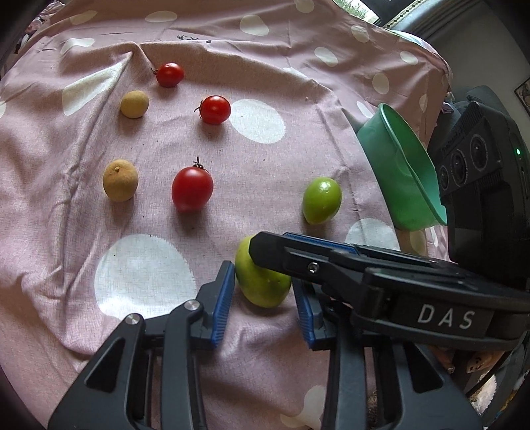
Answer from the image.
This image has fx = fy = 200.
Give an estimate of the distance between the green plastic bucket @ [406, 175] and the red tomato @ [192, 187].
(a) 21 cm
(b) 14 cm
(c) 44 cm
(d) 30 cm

a

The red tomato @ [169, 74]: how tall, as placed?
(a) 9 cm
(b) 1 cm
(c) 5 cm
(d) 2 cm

d

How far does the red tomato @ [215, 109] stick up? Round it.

2 cm

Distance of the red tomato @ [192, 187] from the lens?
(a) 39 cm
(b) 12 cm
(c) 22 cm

b

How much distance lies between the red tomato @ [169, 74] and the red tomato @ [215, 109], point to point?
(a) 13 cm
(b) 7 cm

b

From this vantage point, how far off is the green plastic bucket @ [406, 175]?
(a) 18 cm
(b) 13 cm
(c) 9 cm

a

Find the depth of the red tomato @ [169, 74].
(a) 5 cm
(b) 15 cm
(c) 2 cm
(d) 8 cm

b

